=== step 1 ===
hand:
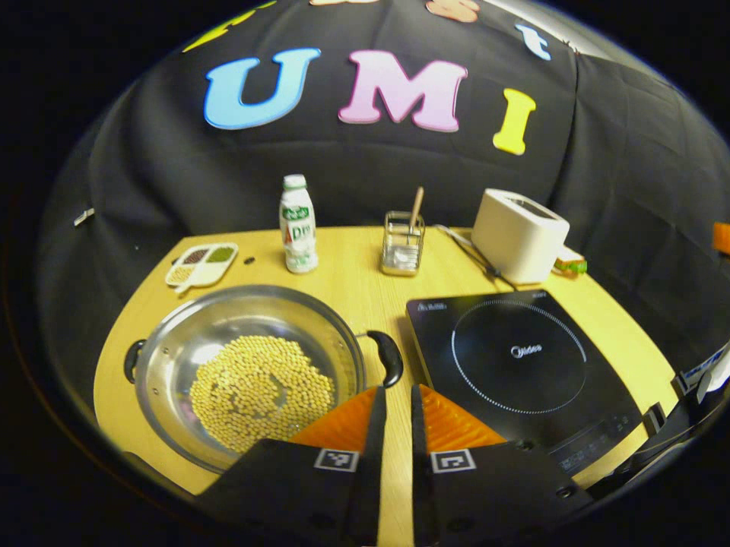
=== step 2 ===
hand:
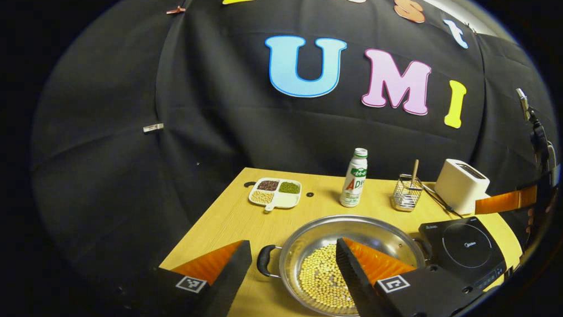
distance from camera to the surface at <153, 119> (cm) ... 61
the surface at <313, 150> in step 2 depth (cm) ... 76
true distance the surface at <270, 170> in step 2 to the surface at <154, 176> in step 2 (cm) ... 51
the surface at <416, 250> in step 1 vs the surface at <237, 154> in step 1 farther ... surface at <237, 154> in step 1
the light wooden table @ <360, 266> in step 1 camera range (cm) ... 50
